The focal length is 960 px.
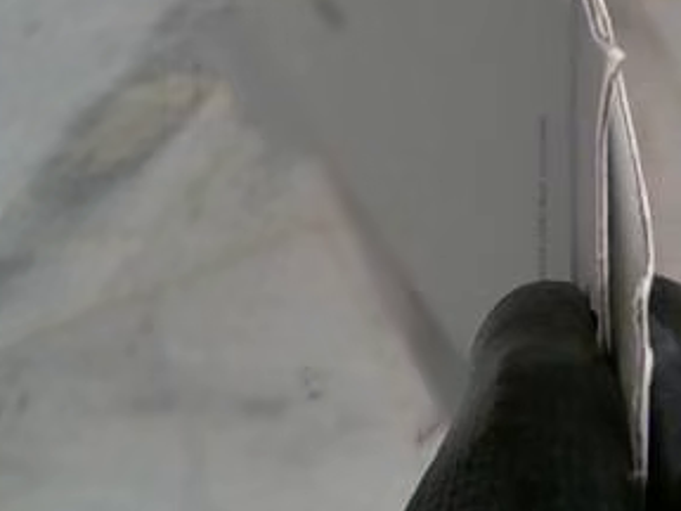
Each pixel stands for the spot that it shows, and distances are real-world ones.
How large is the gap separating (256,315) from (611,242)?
70.3 centimetres

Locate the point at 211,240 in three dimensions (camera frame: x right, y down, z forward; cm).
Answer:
(-10.3, -1.2, 79.5)

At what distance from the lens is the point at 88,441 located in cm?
76.0

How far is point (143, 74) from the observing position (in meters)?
0.846

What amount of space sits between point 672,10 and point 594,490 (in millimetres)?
851

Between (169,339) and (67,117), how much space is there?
0.216 meters

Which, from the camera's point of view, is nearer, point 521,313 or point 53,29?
point 521,313

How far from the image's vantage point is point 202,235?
797 mm

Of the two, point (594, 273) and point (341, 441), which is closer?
point (594, 273)

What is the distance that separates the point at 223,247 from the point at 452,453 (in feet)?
2.412

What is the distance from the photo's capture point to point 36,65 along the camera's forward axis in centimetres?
86.1

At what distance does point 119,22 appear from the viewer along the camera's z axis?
2.834ft

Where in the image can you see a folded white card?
(431, 112)

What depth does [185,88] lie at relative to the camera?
838 mm

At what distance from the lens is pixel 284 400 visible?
0.754 m

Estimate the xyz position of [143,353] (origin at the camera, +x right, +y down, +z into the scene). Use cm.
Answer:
(-15.2, 7.6, 77.4)

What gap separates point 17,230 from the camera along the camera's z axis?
815 millimetres
